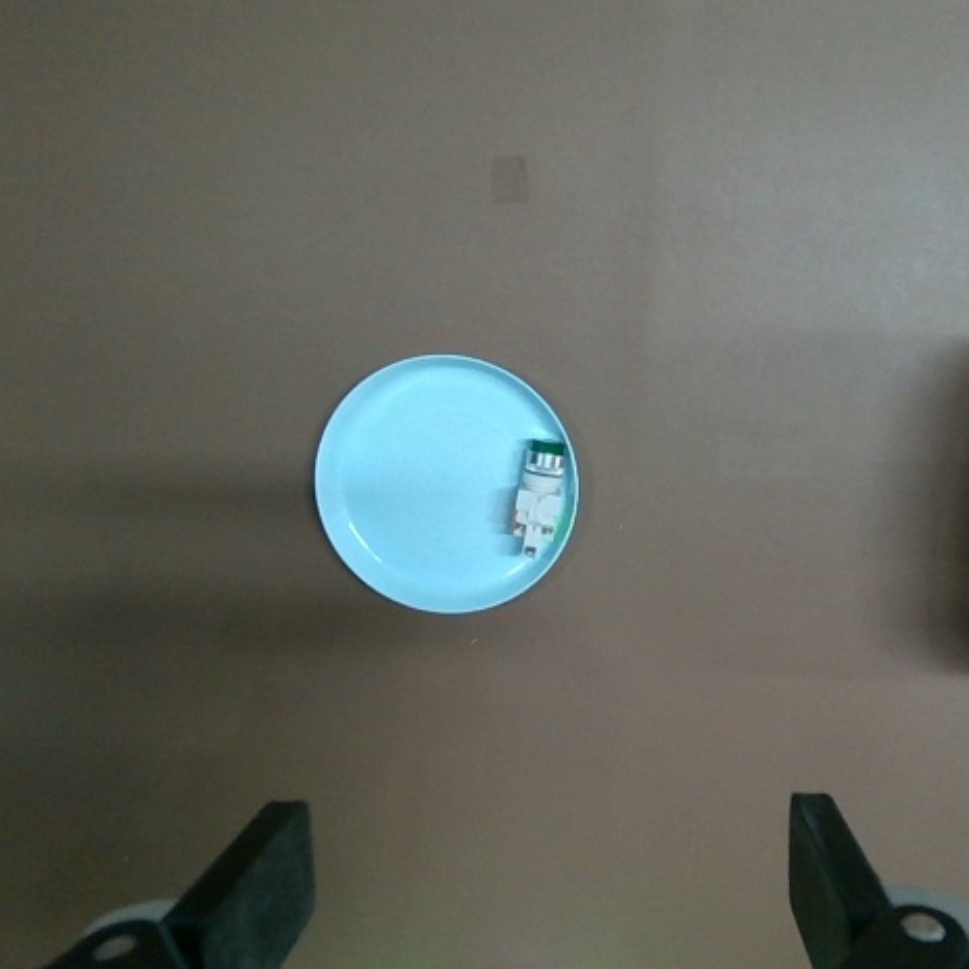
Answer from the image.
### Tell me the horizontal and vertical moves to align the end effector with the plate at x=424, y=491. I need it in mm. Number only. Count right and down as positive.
(-121, -38)

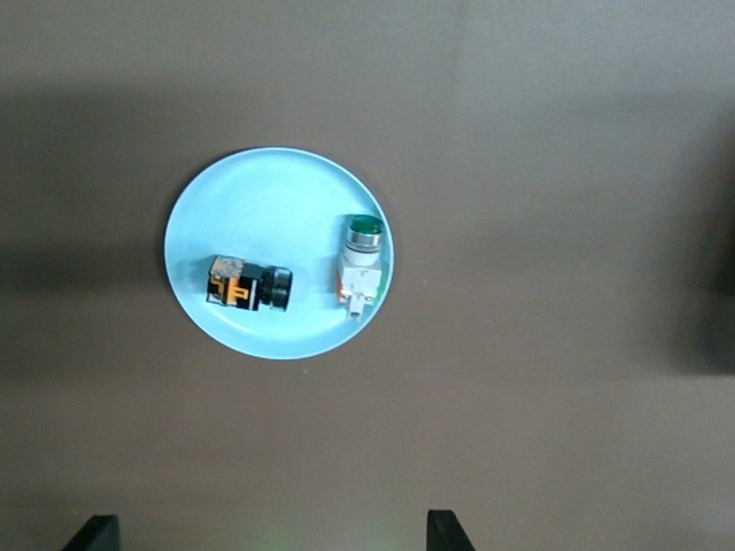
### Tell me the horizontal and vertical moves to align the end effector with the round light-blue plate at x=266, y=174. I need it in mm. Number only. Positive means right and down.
(-24, -159)

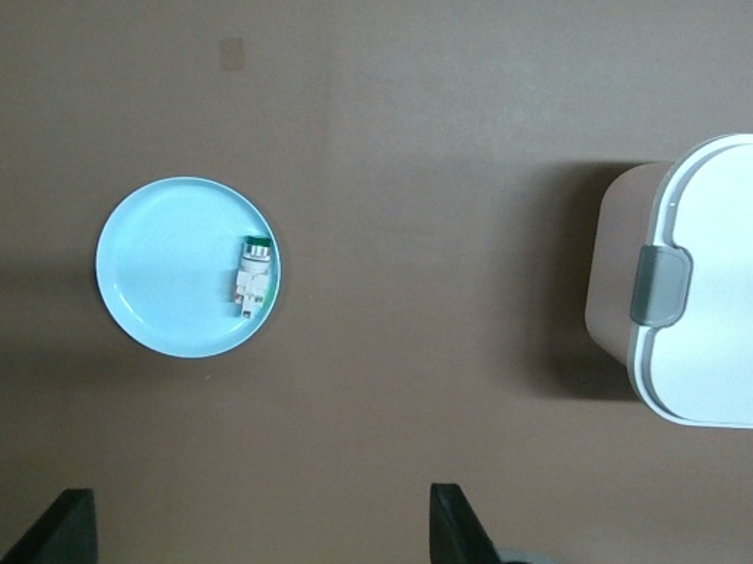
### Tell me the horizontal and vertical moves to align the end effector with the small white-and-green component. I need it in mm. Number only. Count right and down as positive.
(-37, -35)

